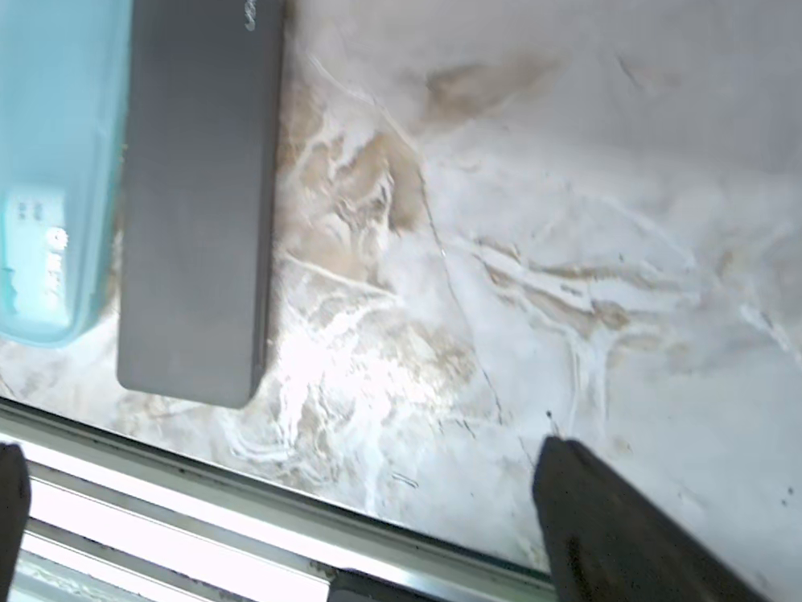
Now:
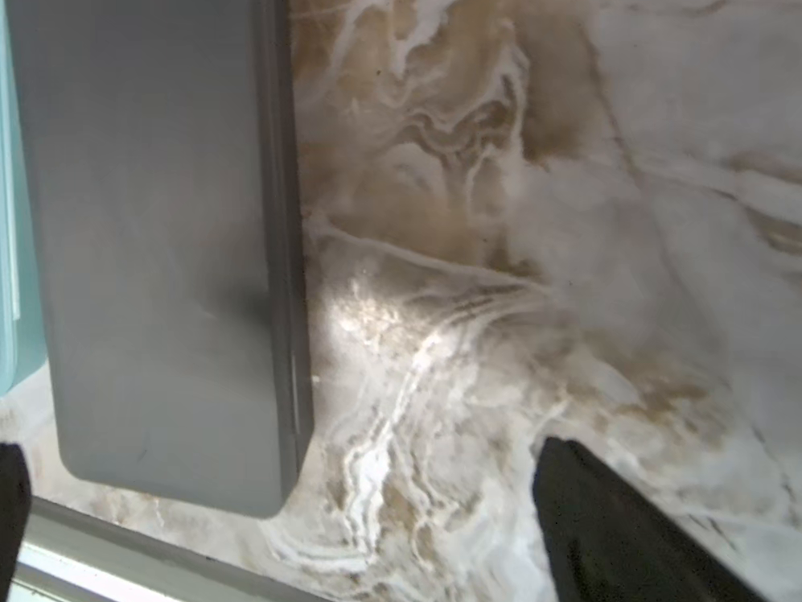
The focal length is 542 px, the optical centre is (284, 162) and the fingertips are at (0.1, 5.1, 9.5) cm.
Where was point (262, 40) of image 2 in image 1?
[267, 155]
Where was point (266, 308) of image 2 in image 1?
[252, 295]
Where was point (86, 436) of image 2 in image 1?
[133, 360]
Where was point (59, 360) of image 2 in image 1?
[125, 313]
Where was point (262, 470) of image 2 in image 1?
[239, 384]
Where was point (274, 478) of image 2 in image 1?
[245, 390]
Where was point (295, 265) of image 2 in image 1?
[267, 273]
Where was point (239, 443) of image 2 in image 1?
[227, 368]
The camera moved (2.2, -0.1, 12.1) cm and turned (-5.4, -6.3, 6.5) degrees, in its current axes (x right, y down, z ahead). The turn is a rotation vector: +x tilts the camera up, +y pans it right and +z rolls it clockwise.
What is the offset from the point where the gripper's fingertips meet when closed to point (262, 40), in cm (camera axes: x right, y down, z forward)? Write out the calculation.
In image 1: (267, 155)
Lens distortion: small, but non-square pixels can throw off triangulation
Estimated depth ≈ 11.9 cm
Right of the camera ≈ -0.5 cm
Down from the camera ≈ -2.5 cm
From the fingertips = (right, down, depth) - fingertips = (-0.5, -2.5, 11.9) - (0.1, 5.1, 9.5) = (-0.6, -7.6, 2.4) cm
If I closed now, would that point be between the fingertips? no
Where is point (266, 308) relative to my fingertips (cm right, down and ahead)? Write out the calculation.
In image 1: (252, 295)
Lens distortion: small, but non-square pixels can throw off triangulation
Estimated depth ≈ 12.6 cm
Right of the camera ≈ -0.4 cm
Down from the camera ≈ 3.2 cm
From the fingertips = (right, down, depth) - fingertips = (-0.4, 3.2, 12.6) - (0.1, 5.1, 9.5) = (-0.5, -1.9, 3.1) cm
If I closed now, would that point be between the fingertips? no
